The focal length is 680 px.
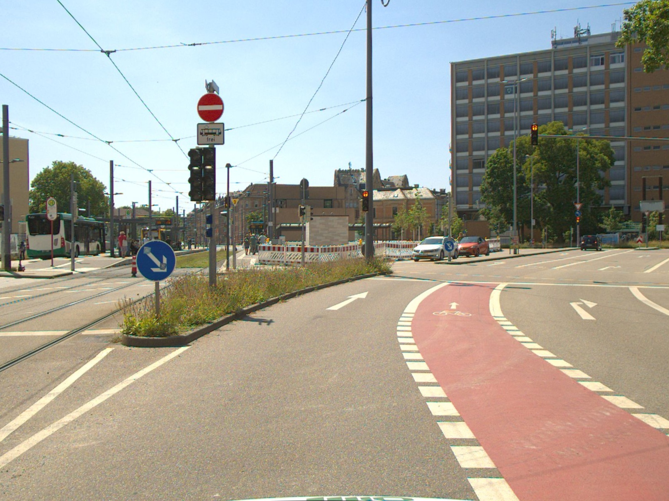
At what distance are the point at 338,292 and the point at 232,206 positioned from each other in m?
15.9

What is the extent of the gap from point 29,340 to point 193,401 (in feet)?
16.6

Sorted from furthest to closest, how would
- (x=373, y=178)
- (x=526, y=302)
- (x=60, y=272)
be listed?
1. (x=60, y=272)
2. (x=373, y=178)
3. (x=526, y=302)

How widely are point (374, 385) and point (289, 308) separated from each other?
25.5ft

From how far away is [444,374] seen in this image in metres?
7.78

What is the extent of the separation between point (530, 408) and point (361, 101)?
22.8m

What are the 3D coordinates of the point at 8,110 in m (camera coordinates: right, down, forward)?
(-14.80, -6.08, 30.39)

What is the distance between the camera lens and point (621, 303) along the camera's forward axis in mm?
17049

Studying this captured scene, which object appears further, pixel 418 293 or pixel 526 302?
pixel 418 293

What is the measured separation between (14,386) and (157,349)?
2.79m

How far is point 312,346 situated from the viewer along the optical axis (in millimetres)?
9775

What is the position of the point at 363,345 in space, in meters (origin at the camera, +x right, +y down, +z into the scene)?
(0.42, 1.33, 9.93)

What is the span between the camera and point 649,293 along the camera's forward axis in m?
20.2

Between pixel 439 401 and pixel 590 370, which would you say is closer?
pixel 439 401

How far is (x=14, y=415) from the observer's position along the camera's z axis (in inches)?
233

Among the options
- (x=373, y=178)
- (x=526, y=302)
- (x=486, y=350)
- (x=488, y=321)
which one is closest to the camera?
(x=486, y=350)

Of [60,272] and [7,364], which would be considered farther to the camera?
[60,272]

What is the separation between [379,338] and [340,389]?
3634mm

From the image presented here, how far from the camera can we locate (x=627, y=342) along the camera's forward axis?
10.7 m

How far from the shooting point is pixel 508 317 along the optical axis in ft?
45.7

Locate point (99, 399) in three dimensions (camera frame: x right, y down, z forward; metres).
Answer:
(-2.28, 1.38, 6.53)

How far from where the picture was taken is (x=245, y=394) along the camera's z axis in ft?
22.4

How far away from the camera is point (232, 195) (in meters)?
33.8
